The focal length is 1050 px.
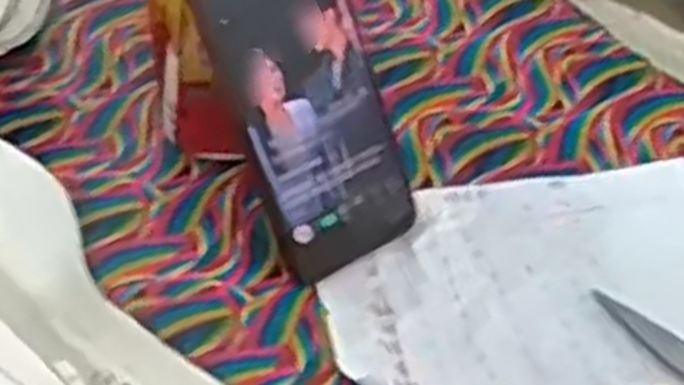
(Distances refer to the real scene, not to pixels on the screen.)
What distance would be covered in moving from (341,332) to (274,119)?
0.105 meters

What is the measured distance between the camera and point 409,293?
1.689 feet

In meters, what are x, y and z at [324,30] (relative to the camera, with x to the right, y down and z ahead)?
(-0.009, -0.076, 0.495)

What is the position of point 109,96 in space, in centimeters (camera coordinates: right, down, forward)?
(-13.4, -5.5, 59.4)

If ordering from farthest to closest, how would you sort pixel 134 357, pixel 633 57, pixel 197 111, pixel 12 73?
pixel 633 57 > pixel 12 73 > pixel 197 111 > pixel 134 357

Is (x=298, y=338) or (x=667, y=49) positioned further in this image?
(x=667, y=49)

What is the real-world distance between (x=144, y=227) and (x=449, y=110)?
0.614 ft

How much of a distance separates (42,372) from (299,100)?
0.574ft

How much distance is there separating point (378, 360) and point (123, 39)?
0.266 metres

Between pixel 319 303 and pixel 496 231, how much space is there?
10.3cm

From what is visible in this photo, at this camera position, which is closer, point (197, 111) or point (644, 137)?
point (197, 111)

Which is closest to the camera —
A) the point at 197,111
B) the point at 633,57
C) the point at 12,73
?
the point at 197,111

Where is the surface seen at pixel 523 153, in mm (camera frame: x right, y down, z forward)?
(101, -22, 593)

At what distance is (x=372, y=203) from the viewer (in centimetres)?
52.1

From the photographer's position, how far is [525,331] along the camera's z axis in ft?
1.664

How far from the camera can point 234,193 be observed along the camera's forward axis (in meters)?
0.552

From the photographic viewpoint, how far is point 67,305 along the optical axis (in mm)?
475

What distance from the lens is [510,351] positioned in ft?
1.639

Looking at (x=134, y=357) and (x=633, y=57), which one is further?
(x=633, y=57)

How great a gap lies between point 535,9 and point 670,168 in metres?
0.153

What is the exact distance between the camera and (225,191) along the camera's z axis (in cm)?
55.2

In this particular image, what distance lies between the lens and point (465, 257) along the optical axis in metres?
0.531

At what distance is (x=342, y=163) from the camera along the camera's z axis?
51.0 cm
